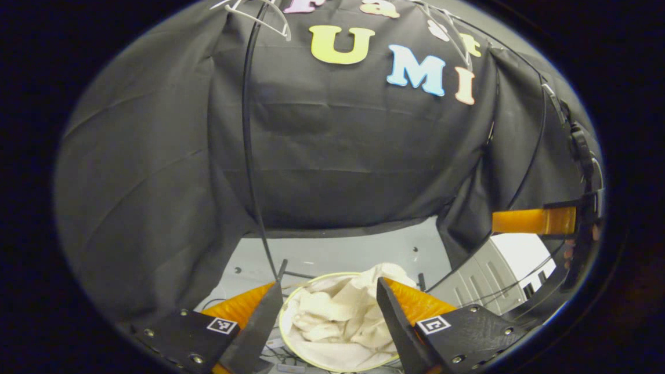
[INFO] nearer of the point at (259, 163) and the point at (291, 193): point at (259, 163)
[INFO] the point at (291, 193) → the point at (259, 163) length (millimeters): 269
[INFO] the point at (270, 69) distance from the point at (384, 260) (millimeters): 1339
[INFO] distance camera to the point at (317, 106) (millimeters): 781
[INFO] the point at (270, 69) depth (millimeters): 642
[INFO] the point at (368, 102) distance from viewpoint (millimeters): 794
